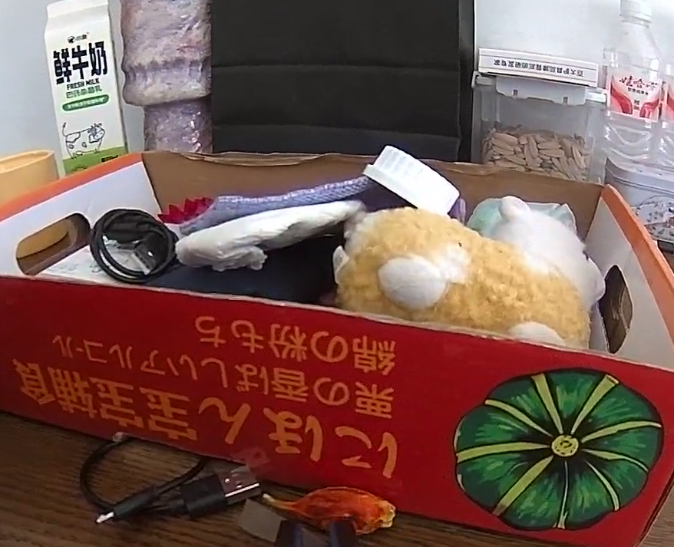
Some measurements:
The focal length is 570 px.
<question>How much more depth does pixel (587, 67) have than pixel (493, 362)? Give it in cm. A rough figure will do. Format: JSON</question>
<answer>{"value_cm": 27}</answer>
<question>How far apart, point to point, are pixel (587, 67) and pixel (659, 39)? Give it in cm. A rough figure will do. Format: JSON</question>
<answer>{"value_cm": 16}</answer>
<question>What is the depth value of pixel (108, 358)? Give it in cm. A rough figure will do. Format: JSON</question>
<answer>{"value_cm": 18}</answer>
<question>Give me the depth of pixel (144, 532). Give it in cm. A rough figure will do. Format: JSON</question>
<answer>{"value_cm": 16}</answer>
